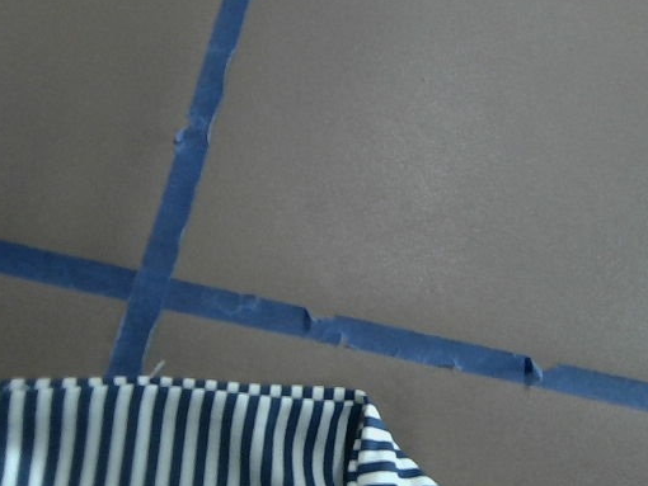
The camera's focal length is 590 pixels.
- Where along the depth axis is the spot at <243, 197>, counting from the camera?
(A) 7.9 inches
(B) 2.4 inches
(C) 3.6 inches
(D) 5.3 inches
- (A) 7.9 inches
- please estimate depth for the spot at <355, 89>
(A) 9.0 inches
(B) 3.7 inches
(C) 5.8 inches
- (A) 9.0 inches
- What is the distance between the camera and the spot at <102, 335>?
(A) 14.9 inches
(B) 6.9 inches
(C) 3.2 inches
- (B) 6.9 inches
